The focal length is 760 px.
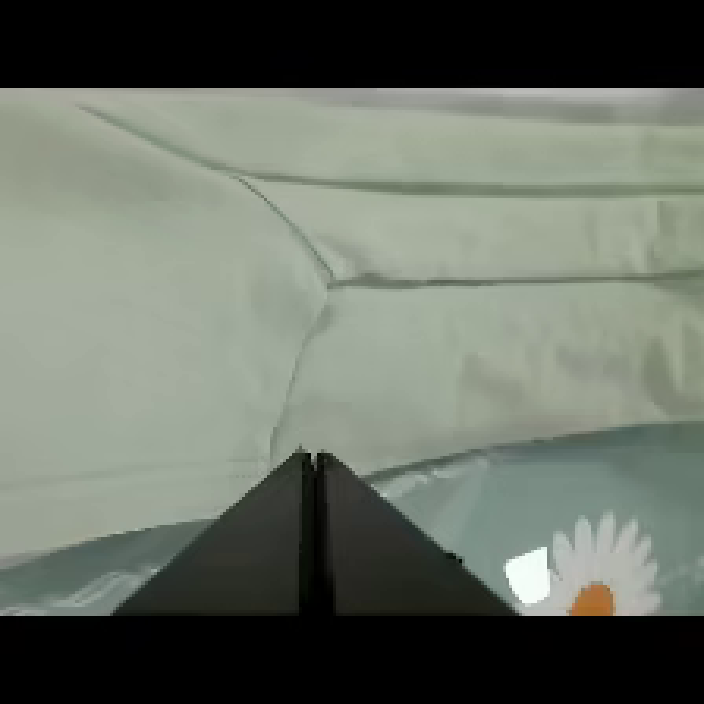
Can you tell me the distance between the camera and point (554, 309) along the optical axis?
388 millimetres

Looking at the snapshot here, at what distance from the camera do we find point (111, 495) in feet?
0.916

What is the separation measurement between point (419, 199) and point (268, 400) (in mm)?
115

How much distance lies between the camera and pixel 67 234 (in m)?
0.265

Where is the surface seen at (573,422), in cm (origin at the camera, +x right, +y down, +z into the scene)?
(13.0, 3.1, 40.1)

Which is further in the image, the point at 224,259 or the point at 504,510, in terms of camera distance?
the point at 504,510

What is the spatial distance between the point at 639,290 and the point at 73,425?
0.309 m

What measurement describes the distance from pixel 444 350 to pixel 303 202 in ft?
0.322

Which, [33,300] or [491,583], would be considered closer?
[33,300]

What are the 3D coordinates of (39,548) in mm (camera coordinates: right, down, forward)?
(-102, 65, 267)

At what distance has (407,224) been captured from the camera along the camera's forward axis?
337 millimetres

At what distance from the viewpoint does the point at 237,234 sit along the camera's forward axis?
11.69 inches

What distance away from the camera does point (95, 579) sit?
0.915 feet

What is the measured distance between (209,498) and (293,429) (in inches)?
1.78

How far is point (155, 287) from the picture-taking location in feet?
0.925

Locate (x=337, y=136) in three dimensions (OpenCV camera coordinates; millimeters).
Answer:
(4, -96, 317)

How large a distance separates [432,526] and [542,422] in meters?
0.083

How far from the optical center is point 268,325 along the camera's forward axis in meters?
0.306

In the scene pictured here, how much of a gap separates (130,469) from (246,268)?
9.0cm

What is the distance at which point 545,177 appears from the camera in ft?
1.237

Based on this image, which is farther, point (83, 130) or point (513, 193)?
point (513, 193)
